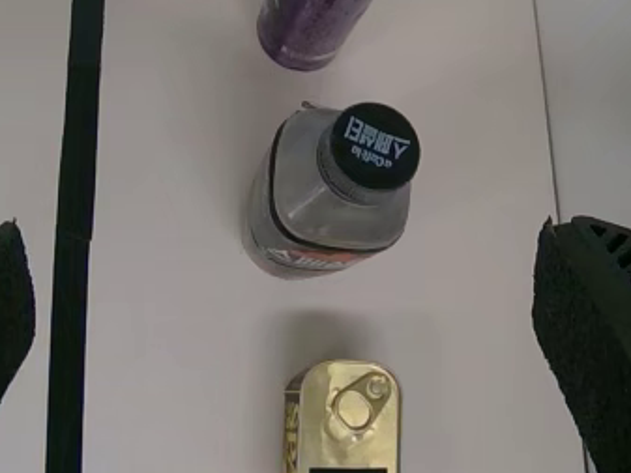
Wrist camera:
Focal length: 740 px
From where the picture was taken, the point at (613, 401) is about 87mm away.
The camera sees the point at (594, 272) at a depth of 97mm.
Going straight from the point at (188, 393) to the point at (613, 401) covers 355mm.
